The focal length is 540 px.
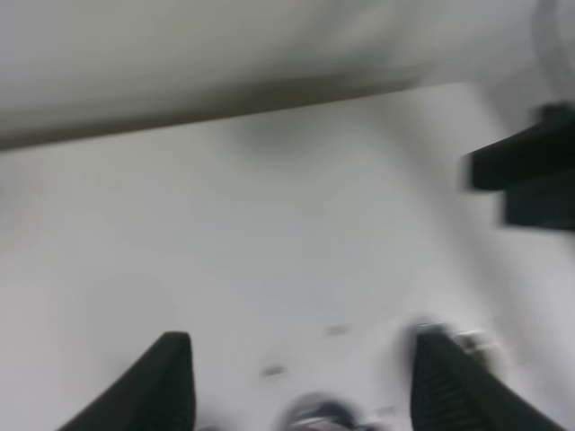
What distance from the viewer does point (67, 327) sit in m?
0.299
